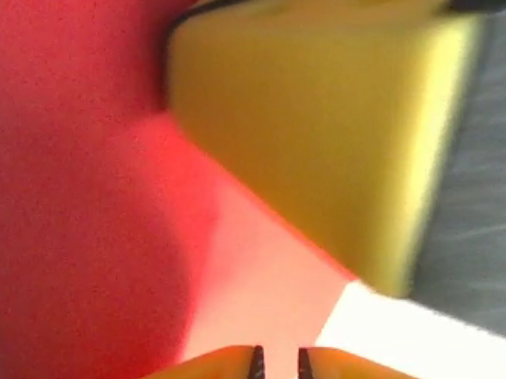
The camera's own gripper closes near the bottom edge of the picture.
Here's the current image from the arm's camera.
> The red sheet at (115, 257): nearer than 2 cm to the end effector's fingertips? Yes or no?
No.
